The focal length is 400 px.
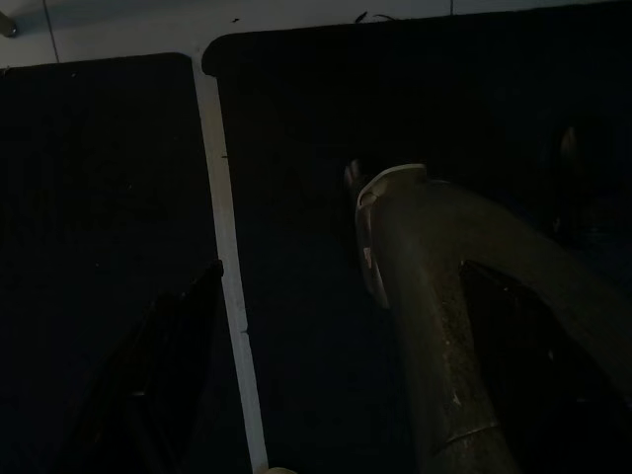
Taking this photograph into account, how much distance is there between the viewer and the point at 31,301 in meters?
0.57

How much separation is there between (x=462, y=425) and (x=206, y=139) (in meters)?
0.48

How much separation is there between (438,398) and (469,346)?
0.056 feet

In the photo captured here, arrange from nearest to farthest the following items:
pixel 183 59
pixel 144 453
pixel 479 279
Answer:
pixel 144 453 → pixel 479 279 → pixel 183 59

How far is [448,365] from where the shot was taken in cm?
10.5

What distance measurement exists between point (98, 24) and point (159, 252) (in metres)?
0.29

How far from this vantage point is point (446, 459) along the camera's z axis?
0.09 meters

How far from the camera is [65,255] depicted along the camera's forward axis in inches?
21.69

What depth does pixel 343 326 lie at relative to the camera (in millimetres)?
566

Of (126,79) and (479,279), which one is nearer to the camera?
(479,279)

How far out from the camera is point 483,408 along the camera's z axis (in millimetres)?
98

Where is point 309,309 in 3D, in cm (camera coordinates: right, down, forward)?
(-0.7, 10.2, 56.3)

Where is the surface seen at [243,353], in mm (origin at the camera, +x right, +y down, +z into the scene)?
(-105, 171, 585)

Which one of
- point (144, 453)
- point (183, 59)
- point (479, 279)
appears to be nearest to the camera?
point (144, 453)

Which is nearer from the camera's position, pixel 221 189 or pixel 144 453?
pixel 144 453

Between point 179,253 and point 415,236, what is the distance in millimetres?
446

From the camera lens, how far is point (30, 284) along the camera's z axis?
1.846 ft

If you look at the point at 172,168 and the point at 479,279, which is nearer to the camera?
the point at 479,279

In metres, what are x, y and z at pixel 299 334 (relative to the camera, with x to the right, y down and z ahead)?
(-0.021, 0.140, 0.573)

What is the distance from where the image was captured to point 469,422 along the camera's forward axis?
0.314 ft

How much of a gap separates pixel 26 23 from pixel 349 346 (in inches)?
23.19

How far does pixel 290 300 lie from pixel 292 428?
208 millimetres

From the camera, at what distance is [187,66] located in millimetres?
489
